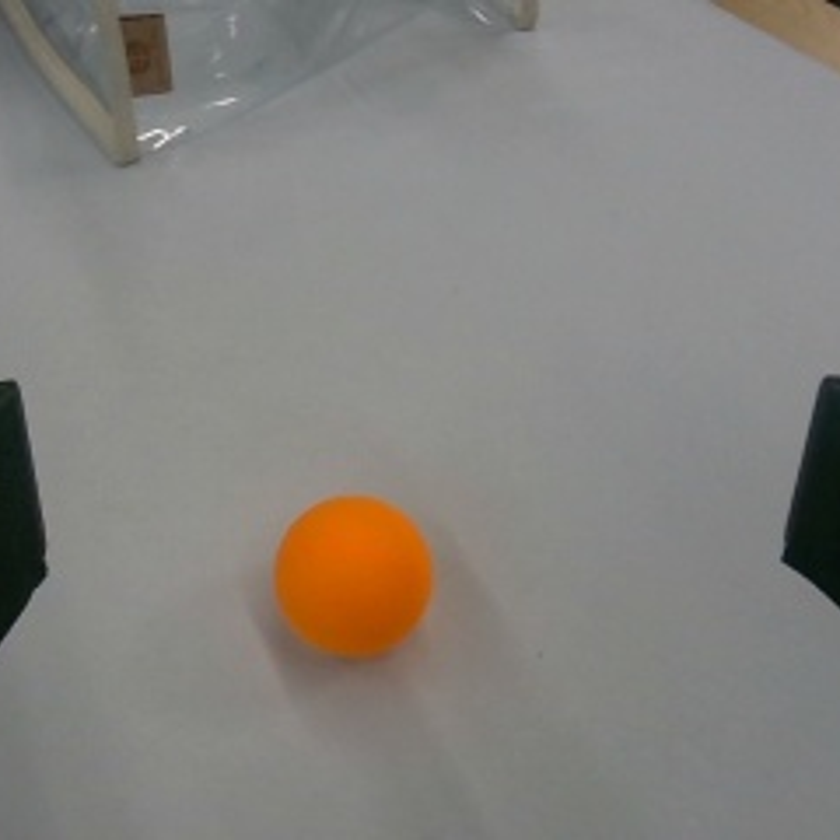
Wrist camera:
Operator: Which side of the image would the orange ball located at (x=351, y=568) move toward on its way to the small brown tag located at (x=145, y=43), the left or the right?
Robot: left
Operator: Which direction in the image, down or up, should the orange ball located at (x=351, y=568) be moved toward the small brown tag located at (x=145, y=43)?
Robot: up
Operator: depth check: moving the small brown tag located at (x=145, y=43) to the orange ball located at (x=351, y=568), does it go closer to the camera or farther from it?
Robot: closer
